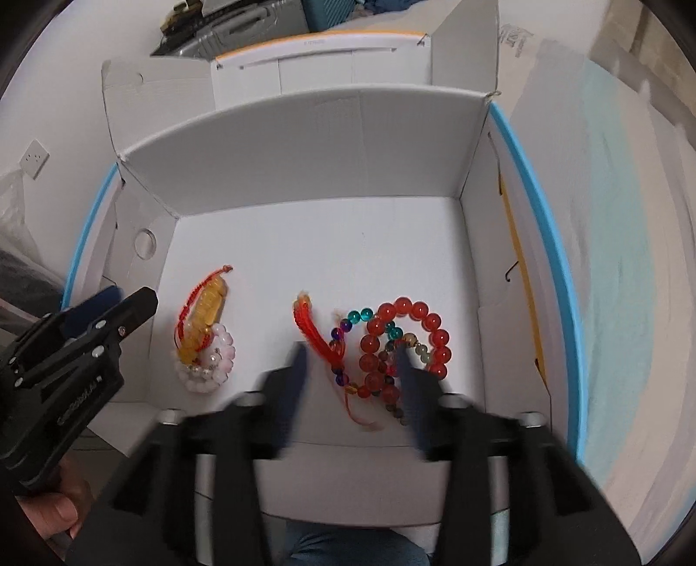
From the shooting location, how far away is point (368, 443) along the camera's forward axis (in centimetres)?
17.9

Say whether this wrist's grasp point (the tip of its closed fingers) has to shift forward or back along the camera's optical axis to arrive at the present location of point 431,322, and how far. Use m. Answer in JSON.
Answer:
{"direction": "forward", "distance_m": 0.068}

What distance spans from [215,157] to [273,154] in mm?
55

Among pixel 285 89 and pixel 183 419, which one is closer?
pixel 183 419

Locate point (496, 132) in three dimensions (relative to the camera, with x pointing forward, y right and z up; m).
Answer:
(0.140, 0.093, 0.100)

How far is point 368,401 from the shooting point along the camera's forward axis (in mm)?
190

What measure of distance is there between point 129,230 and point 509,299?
0.338m

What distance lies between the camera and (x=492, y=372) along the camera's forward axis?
0.170m

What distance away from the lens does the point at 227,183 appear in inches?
9.02

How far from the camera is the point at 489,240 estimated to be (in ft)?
0.587

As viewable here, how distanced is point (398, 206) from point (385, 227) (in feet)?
0.089

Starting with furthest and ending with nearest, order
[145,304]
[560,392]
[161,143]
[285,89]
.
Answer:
[285,89] > [161,143] > [145,304] > [560,392]

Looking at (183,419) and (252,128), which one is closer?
(183,419)

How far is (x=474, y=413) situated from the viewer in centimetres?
7.1

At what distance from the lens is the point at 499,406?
0.503 ft

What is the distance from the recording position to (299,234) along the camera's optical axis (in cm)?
24.7

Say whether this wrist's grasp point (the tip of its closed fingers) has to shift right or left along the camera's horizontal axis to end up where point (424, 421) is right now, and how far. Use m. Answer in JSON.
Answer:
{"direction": "right", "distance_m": 0.021}

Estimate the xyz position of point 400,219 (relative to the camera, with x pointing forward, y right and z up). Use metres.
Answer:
(0.242, 0.042, 0.060)

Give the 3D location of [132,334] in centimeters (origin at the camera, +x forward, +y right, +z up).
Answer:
(20.0, -22.8, -5.2)

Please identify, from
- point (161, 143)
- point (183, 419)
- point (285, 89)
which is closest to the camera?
point (183, 419)

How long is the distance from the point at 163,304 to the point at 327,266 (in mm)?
189

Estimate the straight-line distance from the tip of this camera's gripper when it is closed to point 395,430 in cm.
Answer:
9.5

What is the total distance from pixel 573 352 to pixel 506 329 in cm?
7.0

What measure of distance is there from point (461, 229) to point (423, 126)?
10.3 cm

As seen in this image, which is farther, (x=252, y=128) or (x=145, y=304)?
(x=252, y=128)

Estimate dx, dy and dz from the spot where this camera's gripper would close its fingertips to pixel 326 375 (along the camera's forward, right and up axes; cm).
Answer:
(7.1, -2.3, -3.6)

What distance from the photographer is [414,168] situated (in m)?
0.215
